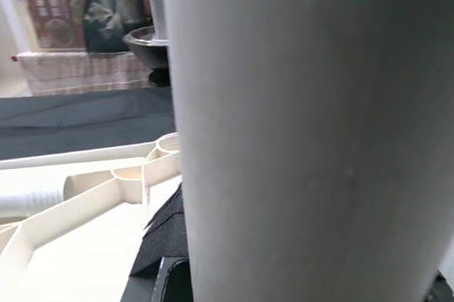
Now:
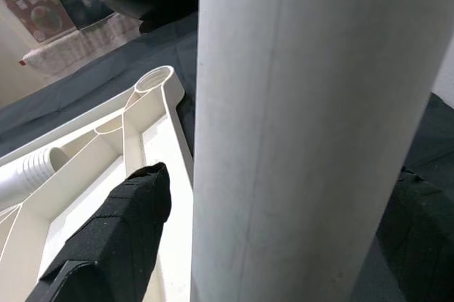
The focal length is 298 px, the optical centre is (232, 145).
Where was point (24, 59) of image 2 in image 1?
[18, 56]
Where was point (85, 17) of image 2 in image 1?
[98, 45]
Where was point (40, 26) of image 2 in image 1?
[50, 35]
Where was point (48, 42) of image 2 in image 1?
[50, 51]
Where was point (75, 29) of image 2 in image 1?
[83, 50]
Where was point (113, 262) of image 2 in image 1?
on the gripper
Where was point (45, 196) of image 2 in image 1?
[46, 221]
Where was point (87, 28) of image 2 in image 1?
[96, 54]
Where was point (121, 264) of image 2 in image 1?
on the gripper
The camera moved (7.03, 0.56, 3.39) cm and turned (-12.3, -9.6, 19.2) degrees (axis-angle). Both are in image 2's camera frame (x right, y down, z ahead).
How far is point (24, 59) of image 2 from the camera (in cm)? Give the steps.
In image 1: (18, 56)
Lens distortion: small
With the camera's turn undone = (18, 56) rotated by (12.3, 9.6, -19.2) degrees = (50, 63)
Parallax in x = 50 - 24 = 26 px
Pixels from centre = 50 - 232 = -182 px
Depth = (focal length * move right - pixels from centre * move ahead) / parallax = (298 * 7.03 - (-182) * 3.39) / 26 = (2094.94 - (-616.98)) / 26 = 2711.92 / 26 = 104.3 cm
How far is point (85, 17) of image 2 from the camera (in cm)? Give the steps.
In image 1: (98, 45)
Lens distortion: small
With the camera's turn undone = (98, 45) rotated by (12.3, 9.6, -19.2) degrees = (110, 23)
Parallax in x = 110 - 85 = 25 px
Pixels from centre = 110 - 232 = -122 px
Depth = (focal length * move right - pixels from centre * move ahead) / parallax = (298 * 7.03 - (-122) * 3.39) / 25 = (2094.94 - (-413.58)) / 25 = 2508.52 / 25 = 100.3 cm
